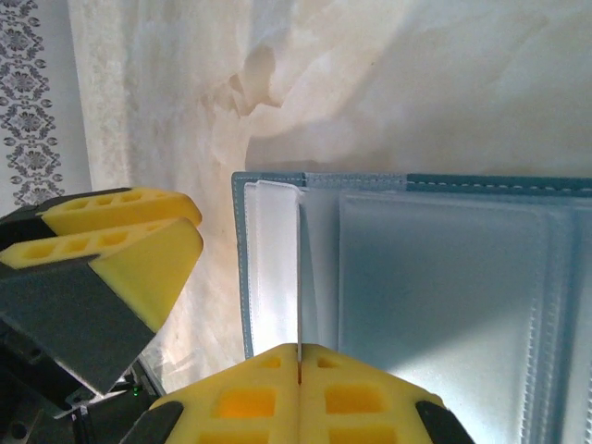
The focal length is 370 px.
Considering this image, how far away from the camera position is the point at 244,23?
0.526 ft

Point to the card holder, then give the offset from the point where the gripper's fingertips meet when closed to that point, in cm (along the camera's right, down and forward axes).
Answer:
(444,277), offset (3.7, -2.2, -0.1)

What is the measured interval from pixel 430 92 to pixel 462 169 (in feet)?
0.073

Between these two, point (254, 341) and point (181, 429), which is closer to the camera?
point (181, 429)

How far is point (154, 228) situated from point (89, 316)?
37 mm

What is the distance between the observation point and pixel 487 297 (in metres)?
0.084

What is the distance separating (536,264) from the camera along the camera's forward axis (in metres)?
0.075

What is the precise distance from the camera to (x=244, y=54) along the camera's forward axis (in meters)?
0.164

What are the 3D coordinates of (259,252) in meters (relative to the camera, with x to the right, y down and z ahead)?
(-0.017, 0.012, 0.170)

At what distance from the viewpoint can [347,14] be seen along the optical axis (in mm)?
113

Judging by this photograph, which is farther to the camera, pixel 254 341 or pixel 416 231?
pixel 254 341

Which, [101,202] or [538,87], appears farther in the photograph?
[101,202]

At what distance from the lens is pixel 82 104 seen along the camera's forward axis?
1.755 ft

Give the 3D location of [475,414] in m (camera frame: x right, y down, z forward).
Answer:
(0.046, 0.049, 0.093)

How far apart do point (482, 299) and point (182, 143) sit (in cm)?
20.8

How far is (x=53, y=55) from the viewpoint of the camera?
0.570m

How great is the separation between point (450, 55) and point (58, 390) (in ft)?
0.569

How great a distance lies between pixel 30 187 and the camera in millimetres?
579
